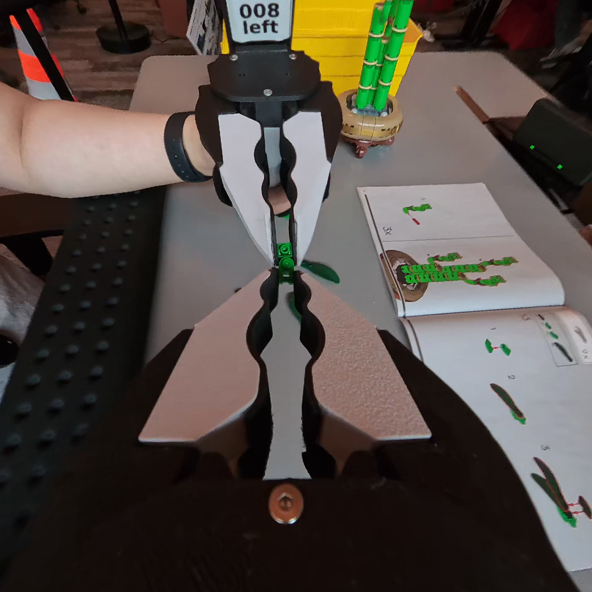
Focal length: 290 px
Is the grey table seen at x=434, y=137 or the tan pot seen at x=373, y=114 the nearer one? -> Closer: the tan pot
I need to know if the studded green plate seen at x=284, y=250 is closer than 300 mm to the camera. (yes/no) -> yes
How far does the spot at x=391, y=577 lie from the point of view of this shot? -> I'd say 42 mm.
How far is the grey table seen at x=434, y=137 to the studded green plate seen at x=284, y=250? -> ~447 mm
Tell which is farther away: the spot at x=114, y=326 or the open instruction booklet seen at x=472, y=251. -> It would be the open instruction booklet seen at x=472, y=251.
